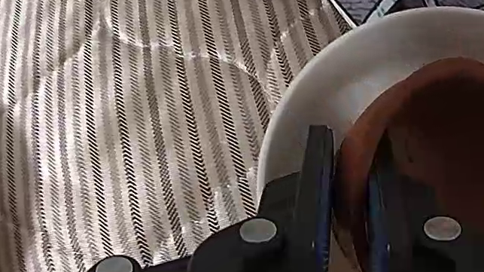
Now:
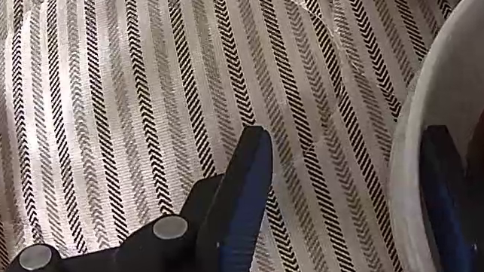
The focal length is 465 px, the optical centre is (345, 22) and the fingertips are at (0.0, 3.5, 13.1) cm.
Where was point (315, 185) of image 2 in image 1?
[245, 204]
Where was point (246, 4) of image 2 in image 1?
[200, 69]
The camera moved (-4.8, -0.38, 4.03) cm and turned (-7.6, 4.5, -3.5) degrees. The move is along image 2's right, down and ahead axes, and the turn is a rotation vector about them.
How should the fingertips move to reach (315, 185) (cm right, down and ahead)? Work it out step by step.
Match in image 1: (245, 204)
Lens distortion: too large to triangulate
Depth by eye ≈ 13.6 cm
Right of the camera ≈ -0.9 cm
Down from the camera ≈ 5.0 cm
Offset = (right, down, depth) − fingertips = (-0.9, 5.0, 13.6) − (0.0, 3.5, 13.1) = (-0.9, 1.5, 0.5) cm
Between the fingers? maybe
